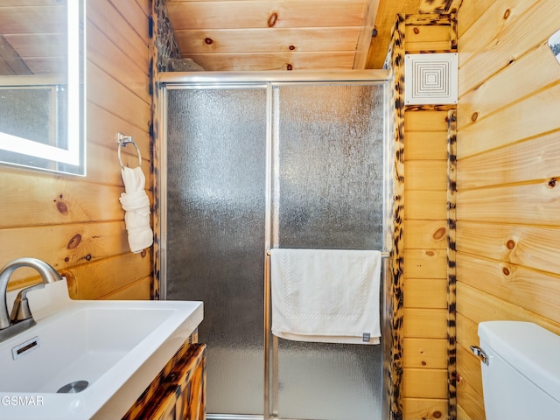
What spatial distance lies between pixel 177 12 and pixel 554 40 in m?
1.54

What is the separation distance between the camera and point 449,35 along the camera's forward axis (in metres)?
1.24

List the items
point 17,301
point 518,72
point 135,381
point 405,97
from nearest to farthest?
1. point 135,381
2. point 17,301
3. point 518,72
4. point 405,97

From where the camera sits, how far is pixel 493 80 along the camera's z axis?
98 centimetres

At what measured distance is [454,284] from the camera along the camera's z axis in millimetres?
1225

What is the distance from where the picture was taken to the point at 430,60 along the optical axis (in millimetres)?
1233

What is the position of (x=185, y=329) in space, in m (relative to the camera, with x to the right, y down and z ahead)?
(-0.25, 0.31, 0.70)

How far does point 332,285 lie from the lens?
127 centimetres

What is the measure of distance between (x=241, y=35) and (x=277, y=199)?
922 millimetres

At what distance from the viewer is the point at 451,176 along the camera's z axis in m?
1.22

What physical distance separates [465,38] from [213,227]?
1.43 m

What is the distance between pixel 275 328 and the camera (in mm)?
1289

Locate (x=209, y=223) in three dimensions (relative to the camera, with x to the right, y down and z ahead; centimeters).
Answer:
(-36, 7, 136)

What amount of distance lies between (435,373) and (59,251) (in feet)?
5.21

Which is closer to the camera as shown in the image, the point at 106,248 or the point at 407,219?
the point at 106,248

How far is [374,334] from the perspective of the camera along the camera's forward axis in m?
1.25

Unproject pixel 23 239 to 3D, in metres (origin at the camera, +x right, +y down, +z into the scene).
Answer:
(-0.68, 0.08, 0.71)

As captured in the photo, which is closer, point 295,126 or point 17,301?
point 17,301

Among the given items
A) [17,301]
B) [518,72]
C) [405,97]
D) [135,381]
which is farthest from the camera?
[405,97]

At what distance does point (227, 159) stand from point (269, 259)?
0.54m

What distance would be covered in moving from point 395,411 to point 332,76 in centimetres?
160

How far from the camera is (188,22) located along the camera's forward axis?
4.67 ft

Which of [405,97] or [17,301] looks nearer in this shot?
[17,301]
